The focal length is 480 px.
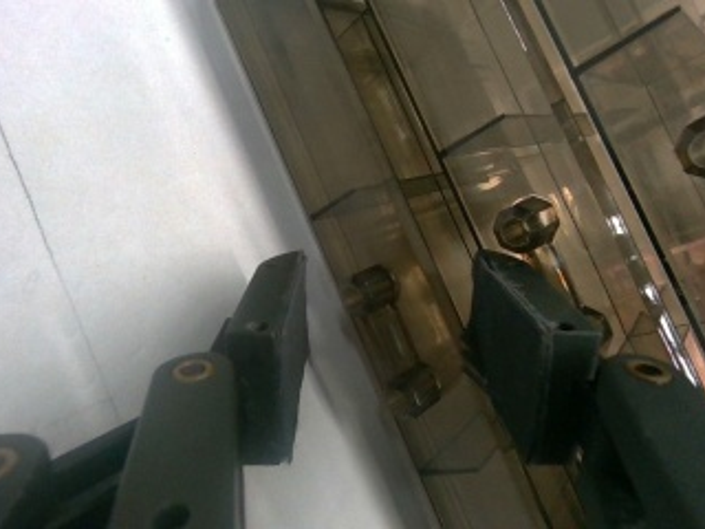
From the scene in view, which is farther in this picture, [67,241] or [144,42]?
[144,42]

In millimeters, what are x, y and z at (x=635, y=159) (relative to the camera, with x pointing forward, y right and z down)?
(86, 51, -19)

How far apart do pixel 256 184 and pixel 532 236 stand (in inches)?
2.70

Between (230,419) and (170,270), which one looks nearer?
(230,419)

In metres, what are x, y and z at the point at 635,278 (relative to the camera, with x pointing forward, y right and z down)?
(0.092, 0.054, 0.003)

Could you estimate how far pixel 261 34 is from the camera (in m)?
0.122

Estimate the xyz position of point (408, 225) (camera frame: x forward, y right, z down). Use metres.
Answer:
(0.102, 0.012, -0.008)

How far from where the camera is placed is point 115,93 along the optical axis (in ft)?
0.348

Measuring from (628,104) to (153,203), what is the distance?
3.78 inches

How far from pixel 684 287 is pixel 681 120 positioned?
0.029m

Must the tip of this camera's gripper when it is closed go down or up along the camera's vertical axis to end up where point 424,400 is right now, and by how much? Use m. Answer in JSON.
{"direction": "down", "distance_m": 0.021}

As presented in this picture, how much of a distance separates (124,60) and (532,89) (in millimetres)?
91

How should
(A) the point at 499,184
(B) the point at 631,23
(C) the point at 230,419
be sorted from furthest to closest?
(A) the point at 499,184
(B) the point at 631,23
(C) the point at 230,419

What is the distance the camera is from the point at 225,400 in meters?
0.061

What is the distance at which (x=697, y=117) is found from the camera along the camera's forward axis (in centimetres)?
7.9

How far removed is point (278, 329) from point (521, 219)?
5.5 cm

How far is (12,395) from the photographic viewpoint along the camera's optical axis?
0.254ft

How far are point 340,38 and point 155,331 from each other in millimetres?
73

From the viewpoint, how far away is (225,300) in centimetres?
10.8

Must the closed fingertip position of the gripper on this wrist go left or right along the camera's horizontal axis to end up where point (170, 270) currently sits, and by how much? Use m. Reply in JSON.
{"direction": "left", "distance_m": 0.046}

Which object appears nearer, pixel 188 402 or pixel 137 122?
pixel 188 402

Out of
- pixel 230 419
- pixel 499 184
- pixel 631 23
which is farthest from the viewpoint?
pixel 499 184

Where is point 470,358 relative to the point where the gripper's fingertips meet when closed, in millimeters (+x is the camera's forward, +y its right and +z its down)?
(-16, 16, 12)

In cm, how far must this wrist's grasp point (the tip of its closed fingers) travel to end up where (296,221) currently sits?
2.7

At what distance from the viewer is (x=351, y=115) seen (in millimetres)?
107

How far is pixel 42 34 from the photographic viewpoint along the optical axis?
100 millimetres

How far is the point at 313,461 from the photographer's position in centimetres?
10.9
